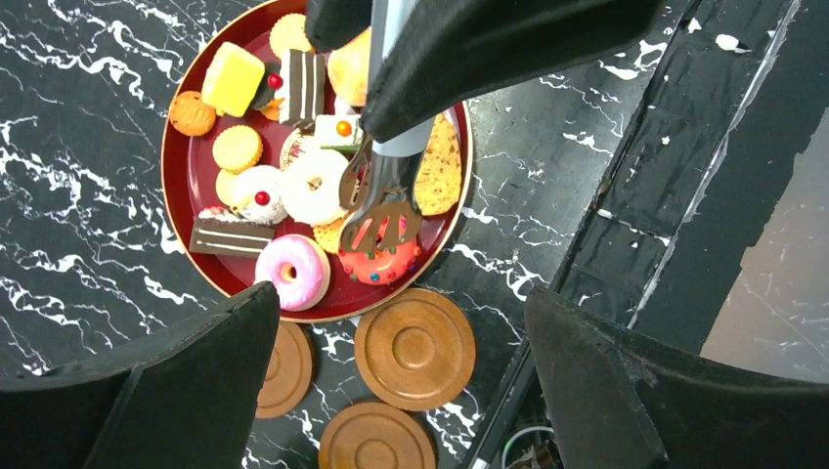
With a reach of 0.1 m from the fingertips, would the gripper be able to touch the white doughnut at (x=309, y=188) without moving the arm? Yes or no?
no

Would a 0.04 m advance of the gripper leave its fingertips short of the spot where they're even with the brown saucer at (x=415, y=339)? Yes or no?
yes

The brown saucer at (x=415, y=339) is the goal: which vertical direction on screen gets the orange-red sprinkled donut there?
down

Do your fingertips sit left of the brown saucer at (x=415, y=339)? Yes or no?
yes

Hey, can you tell whether the orange-red sprinkled donut is left or right of the gripper in this picture?
left

